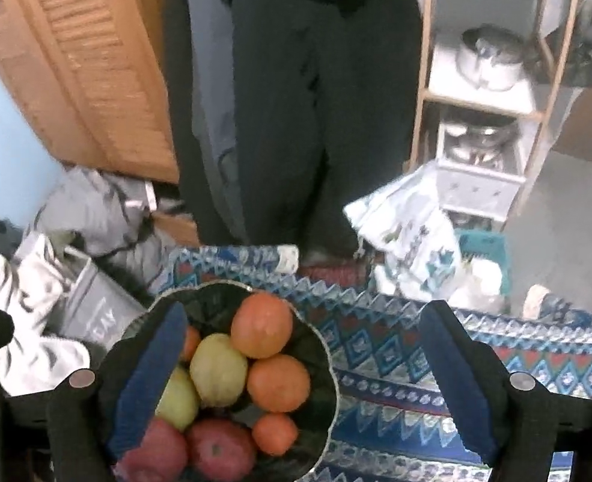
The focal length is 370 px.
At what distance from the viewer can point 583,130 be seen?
1306 millimetres

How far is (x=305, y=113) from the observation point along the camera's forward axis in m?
0.629

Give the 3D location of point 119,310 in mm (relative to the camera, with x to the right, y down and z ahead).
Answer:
(-493, 201, 948)

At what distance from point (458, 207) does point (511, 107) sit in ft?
0.996

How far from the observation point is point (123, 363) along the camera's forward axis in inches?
3.27

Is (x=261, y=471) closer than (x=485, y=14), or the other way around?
(x=261, y=471)

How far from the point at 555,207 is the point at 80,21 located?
1750mm

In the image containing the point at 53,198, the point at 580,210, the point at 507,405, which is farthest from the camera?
the point at 580,210

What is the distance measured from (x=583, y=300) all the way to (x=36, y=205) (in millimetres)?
2112

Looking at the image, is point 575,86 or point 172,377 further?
point 575,86

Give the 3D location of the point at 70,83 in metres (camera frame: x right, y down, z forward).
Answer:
(-0.603, -0.401, 0.786)

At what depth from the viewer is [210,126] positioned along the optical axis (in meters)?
0.668

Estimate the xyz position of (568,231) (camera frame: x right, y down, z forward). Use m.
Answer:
(1.111, -0.014, 1.215)

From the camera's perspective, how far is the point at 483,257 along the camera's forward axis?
34.75 inches

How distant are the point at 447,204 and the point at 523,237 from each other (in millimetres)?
609

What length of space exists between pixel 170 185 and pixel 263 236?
0.696 metres

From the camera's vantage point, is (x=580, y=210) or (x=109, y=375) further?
(x=580, y=210)

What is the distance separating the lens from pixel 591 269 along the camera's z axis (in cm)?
110.9

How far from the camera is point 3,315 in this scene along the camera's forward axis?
5.41 inches

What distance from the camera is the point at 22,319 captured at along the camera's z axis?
25.75 inches

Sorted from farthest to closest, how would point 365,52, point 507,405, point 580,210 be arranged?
point 580,210 > point 365,52 > point 507,405

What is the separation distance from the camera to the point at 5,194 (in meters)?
1.044

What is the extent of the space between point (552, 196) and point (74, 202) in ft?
6.002
